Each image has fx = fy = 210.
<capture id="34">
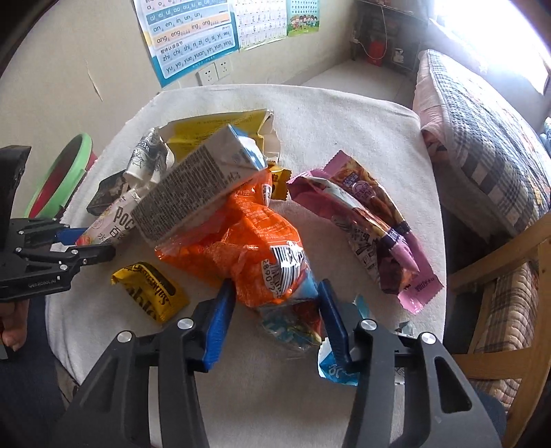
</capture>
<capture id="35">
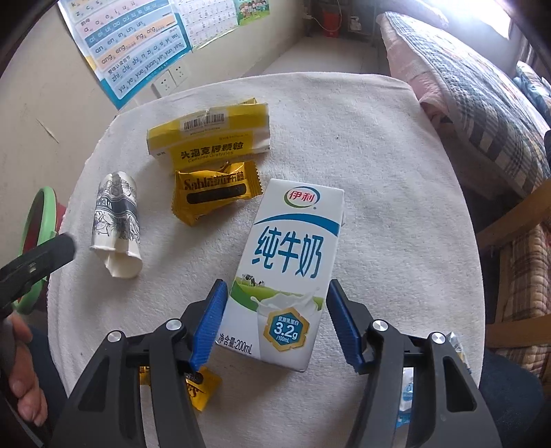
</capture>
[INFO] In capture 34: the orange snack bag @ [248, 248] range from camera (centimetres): 11.1
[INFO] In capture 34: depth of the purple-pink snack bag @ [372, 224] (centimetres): 12.8
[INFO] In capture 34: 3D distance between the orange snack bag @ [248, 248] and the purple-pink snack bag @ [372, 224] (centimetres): 8.1
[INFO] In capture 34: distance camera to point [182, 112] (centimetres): 30.1
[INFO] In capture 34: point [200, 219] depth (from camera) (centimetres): 14.1
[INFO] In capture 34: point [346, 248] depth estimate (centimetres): 18.2
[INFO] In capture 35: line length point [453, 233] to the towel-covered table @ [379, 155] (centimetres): 10.7
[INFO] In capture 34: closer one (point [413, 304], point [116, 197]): point [413, 304]
